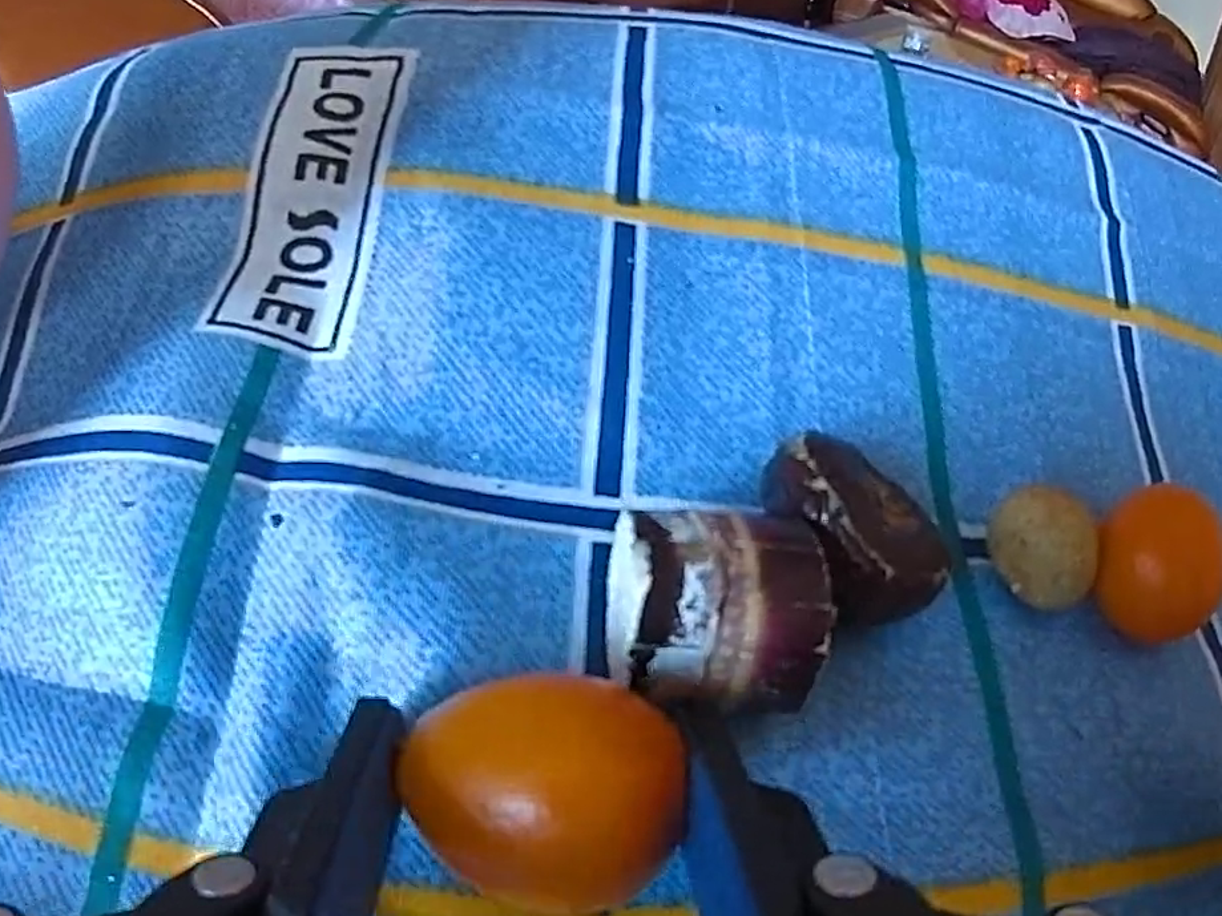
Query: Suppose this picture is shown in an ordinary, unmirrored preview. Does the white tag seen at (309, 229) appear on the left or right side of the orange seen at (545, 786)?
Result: left
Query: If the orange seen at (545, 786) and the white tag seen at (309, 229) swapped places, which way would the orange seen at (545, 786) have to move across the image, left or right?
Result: left
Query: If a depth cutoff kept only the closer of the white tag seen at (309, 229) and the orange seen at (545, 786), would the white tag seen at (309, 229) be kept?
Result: no
